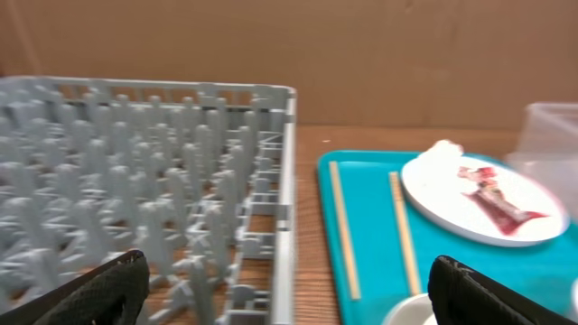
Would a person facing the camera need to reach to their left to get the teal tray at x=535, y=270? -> yes
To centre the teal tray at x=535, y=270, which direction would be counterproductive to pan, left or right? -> left
